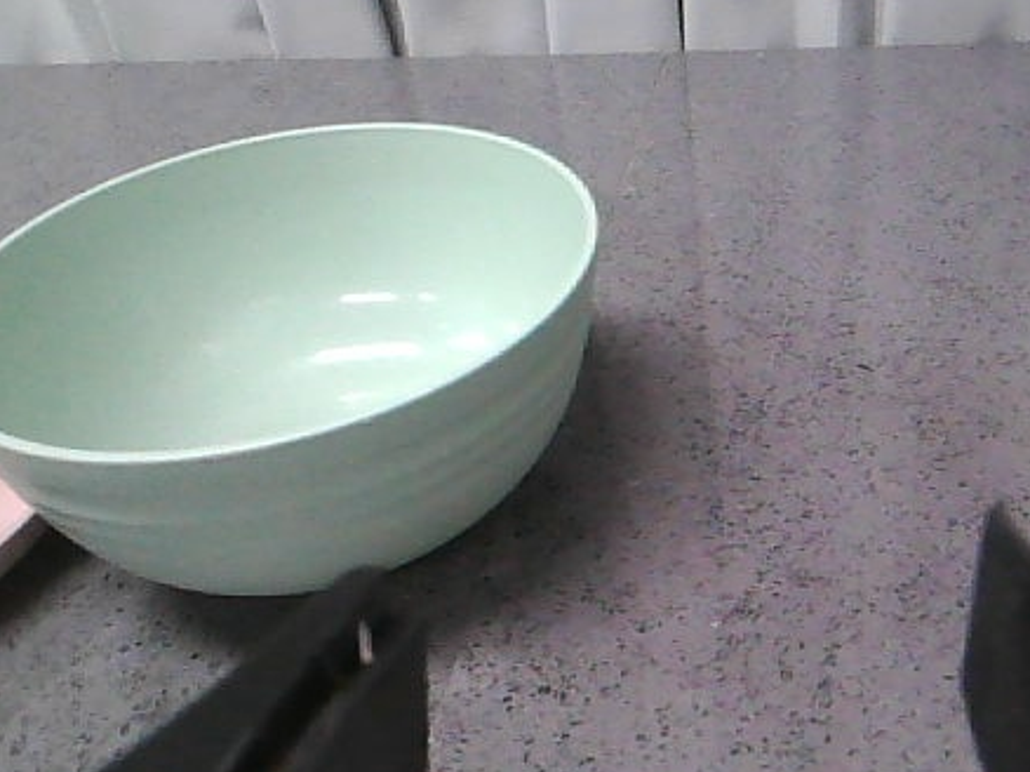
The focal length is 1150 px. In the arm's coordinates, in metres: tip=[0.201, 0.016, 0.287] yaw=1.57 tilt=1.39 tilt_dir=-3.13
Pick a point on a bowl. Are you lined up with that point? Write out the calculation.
Bowl: pixel (266, 361)
Where the gripper would land if it went straight down: below the image
Offset right in the image ≈ -0.172 m
Offset up in the image ≈ 0.292 m
Image right, in the arm's axes = (cos(yaw), sin(yaw)) = (cos(1.57), sin(1.57)) = (0.001, 1.000)
Image up, in the arm's axes = (-sin(yaw), cos(yaw)) = (-1.000, 0.001)
Move = offset right · image right + offset up · image up = -0.172 · (0.001, 1.000) + 0.292 · (-1.000, 0.001) = (-0.292, -0.172) m
New position = tip + move = (0.201, 0.016) + (-0.292, -0.172) = (-0.091, -0.156) m
Distance to move = √((-0.292)² + (-0.172)²) = 0.339 m
Lined up (within 0.02 m)? 0.339 ≥ 0.02, so no
